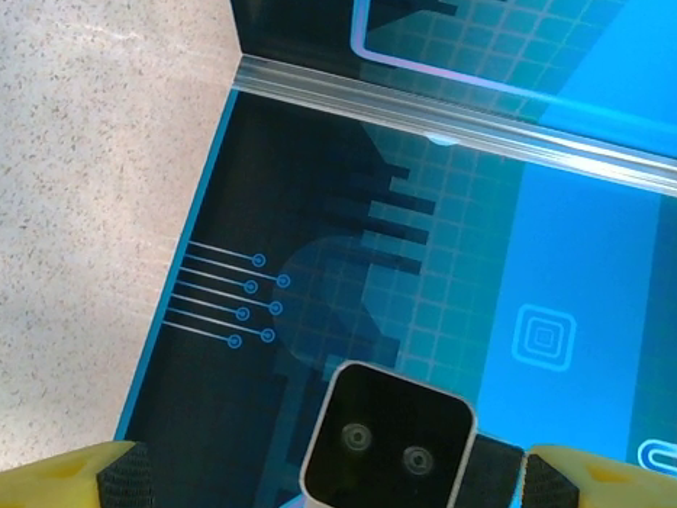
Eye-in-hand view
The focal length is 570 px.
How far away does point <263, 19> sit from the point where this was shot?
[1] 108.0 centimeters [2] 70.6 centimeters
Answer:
[2] 70.6 centimeters
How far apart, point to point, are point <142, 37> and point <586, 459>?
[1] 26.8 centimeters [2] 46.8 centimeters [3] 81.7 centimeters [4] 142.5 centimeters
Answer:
[2] 46.8 centimeters
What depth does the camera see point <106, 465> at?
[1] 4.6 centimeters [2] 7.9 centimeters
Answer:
[2] 7.9 centimeters
